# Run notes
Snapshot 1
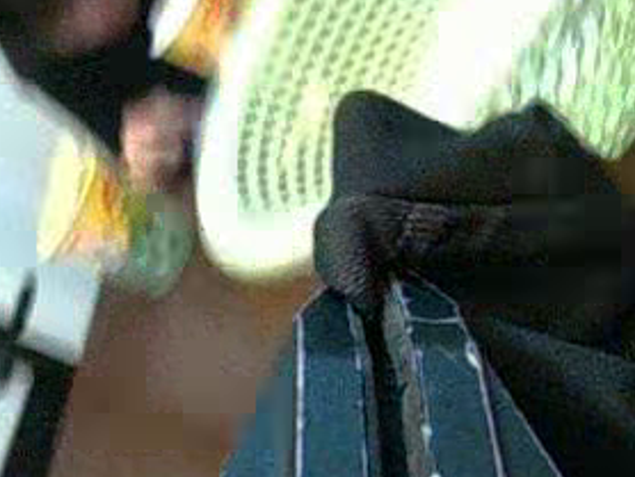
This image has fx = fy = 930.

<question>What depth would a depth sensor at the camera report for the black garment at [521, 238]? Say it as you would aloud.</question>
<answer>Twelve centimetres.</answer>
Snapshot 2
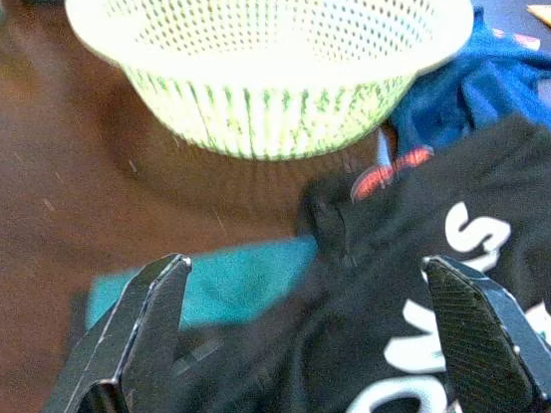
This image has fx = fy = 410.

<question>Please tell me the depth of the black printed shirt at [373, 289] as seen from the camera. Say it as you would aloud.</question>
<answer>Seventeen centimetres.</answer>
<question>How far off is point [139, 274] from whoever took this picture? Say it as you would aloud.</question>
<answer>Nine centimetres.</answer>
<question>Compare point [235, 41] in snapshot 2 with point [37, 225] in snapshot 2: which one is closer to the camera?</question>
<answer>Point [37, 225] in snapshot 2.</answer>
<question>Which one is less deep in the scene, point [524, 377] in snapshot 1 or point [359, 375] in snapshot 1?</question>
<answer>Point [359, 375] in snapshot 1.</answer>
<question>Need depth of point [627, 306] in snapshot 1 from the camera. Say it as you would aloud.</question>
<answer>Thirteen centimetres.</answer>
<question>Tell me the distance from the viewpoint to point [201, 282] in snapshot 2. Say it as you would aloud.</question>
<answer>Twenty centimetres.</answer>
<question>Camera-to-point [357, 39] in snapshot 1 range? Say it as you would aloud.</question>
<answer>Fifty-three centimetres.</answer>
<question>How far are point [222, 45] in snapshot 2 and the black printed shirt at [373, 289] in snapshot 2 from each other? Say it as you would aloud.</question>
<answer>Thirty-three centimetres.</answer>
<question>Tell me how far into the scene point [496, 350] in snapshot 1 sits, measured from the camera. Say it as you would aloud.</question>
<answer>Eleven centimetres.</answer>
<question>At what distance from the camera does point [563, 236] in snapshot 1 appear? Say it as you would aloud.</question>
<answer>Twelve centimetres.</answer>
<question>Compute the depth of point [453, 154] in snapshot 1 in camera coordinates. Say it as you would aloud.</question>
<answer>Eleven centimetres.</answer>
